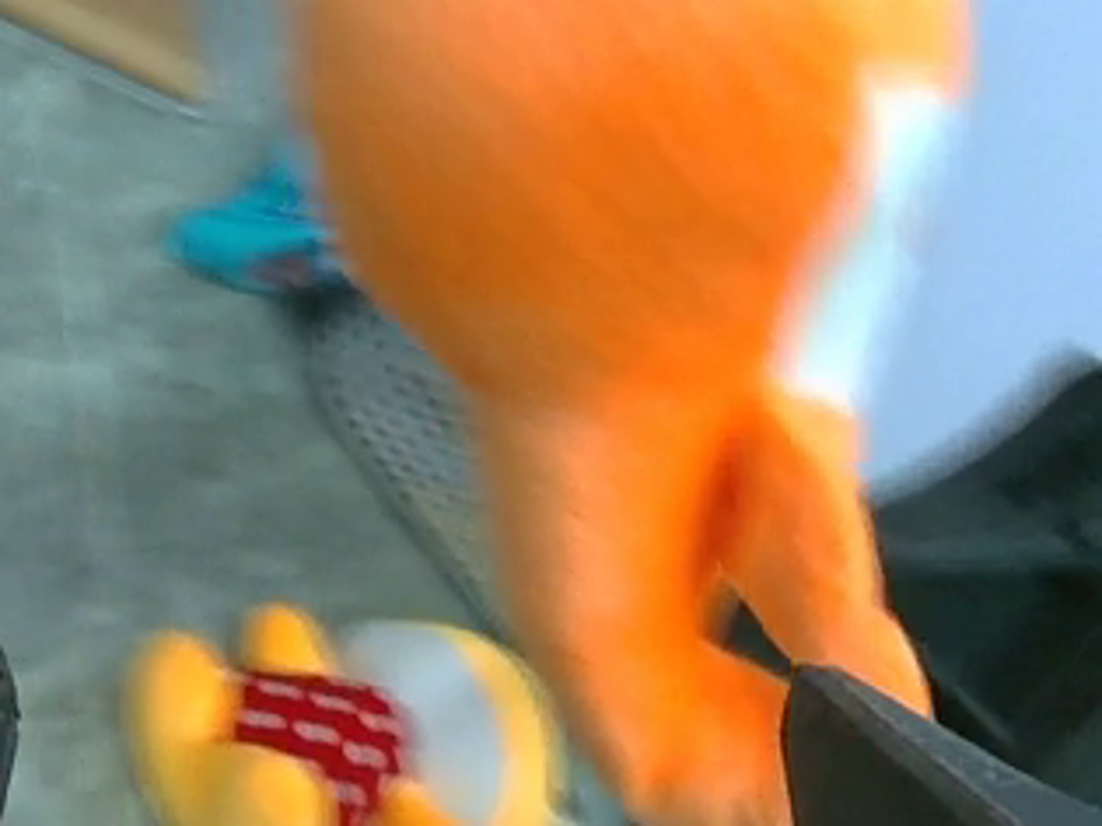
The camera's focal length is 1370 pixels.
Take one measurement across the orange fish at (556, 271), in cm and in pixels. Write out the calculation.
Physical size ≈ 7.9 cm
Opposite edges: (355, 271), (897, 271)
Size in the image = 897 − 355 = 542 px
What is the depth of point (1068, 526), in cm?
27.3
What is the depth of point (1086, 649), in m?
0.28
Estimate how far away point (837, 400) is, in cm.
21.4
